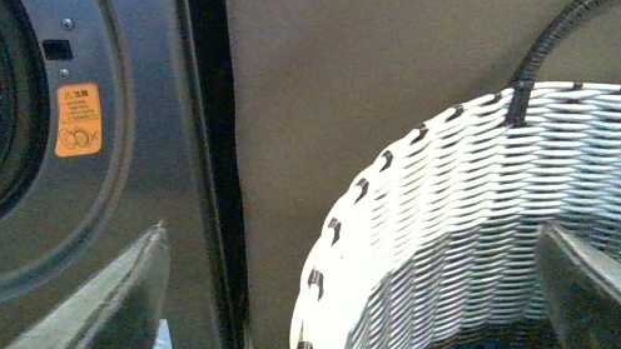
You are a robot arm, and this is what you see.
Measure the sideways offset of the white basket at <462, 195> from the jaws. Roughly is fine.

11 cm to the right or so.

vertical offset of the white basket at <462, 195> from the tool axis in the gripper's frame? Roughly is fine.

Move the gripper 16 cm down.

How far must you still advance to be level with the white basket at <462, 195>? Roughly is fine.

Close to 21 cm.

